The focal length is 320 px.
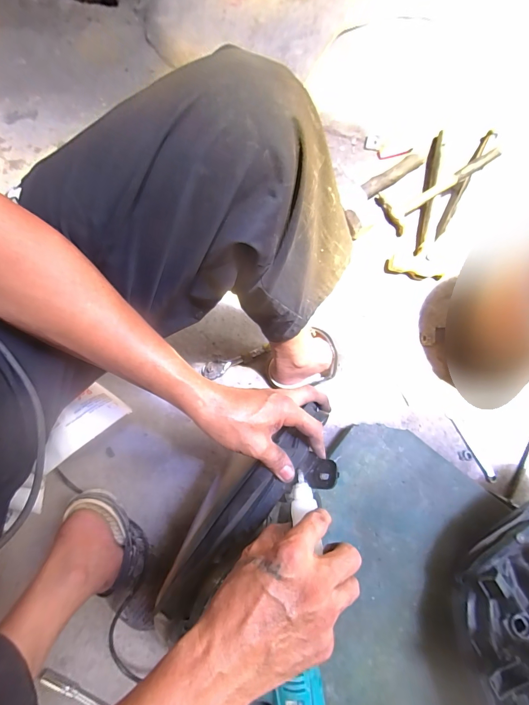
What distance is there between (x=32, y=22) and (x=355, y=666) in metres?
1.574

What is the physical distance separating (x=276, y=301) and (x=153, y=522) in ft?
1.608

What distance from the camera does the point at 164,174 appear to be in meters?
0.236

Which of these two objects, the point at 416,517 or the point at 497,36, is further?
the point at 497,36

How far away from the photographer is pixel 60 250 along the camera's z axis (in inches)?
9.88

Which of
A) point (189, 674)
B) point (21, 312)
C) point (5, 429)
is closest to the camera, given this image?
point (189, 674)

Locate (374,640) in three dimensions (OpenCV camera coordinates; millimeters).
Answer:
(181, 475, 528)

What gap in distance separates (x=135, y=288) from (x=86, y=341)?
0.208 feet

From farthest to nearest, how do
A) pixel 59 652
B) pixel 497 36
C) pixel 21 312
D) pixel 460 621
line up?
pixel 497 36 > pixel 59 652 > pixel 460 621 > pixel 21 312

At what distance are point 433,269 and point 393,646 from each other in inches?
27.60

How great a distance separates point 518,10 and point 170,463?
1418 mm

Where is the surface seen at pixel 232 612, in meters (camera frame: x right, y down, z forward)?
(-0.023, 0.188, 0.232)

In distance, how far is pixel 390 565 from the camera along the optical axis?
547 mm

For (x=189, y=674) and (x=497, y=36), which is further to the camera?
(x=497, y=36)

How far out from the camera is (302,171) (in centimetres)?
26.3

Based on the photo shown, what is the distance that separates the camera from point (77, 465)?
1.987 feet

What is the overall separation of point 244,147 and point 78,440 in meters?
0.421

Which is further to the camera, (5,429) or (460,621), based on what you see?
(460,621)

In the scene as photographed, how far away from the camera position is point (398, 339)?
2.185 feet

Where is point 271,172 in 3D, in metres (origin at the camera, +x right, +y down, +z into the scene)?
(0.005, -0.137, 0.243)

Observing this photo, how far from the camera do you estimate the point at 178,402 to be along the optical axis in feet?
1.004

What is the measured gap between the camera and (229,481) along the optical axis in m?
0.392

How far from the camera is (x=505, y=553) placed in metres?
0.466
